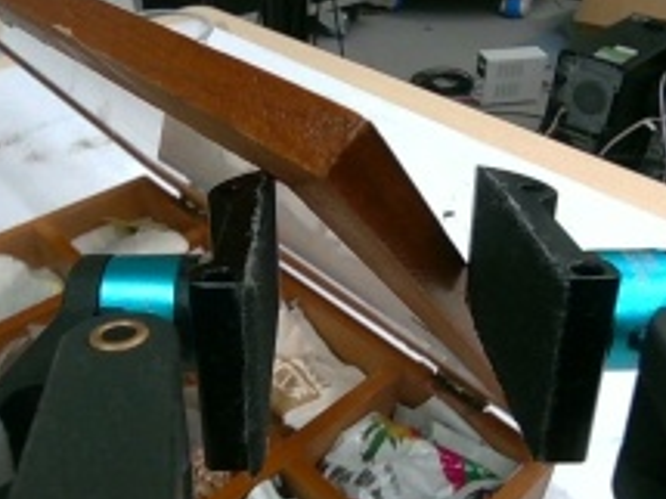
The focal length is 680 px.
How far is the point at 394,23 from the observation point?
9.079ft

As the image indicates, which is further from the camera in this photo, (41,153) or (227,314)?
(41,153)

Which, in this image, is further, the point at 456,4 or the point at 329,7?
the point at 456,4

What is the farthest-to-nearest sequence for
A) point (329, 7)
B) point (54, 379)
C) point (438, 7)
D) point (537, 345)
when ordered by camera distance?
point (438, 7) > point (329, 7) > point (537, 345) > point (54, 379)

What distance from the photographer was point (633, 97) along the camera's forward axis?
62.34 inches

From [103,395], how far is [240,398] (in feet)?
0.073

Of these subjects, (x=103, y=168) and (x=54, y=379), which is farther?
(x=103, y=168)

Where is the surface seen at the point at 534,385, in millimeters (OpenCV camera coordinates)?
(26, 18, 87)

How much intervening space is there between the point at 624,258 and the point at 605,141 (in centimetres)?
166.3

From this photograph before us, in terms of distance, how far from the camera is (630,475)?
0.078m

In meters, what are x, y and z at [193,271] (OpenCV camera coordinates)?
(-0.017, 0.003, 0.084)

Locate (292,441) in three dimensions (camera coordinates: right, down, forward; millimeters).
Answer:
(-14, 67, 232)

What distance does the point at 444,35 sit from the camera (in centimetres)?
265.9

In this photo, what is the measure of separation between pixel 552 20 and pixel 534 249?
3.030 meters

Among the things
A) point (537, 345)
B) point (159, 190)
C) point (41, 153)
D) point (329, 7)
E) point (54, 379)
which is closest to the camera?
point (54, 379)

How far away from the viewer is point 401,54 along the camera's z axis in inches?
98.33

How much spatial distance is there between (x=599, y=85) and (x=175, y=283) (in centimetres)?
163.5

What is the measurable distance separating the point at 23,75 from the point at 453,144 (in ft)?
1.284

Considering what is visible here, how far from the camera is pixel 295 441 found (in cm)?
23.2

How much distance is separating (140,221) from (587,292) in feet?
1.004

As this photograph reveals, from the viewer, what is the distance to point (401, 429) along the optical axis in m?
0.240

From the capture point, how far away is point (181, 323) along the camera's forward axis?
8.2 centimetres

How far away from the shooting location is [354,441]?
0.236 meters
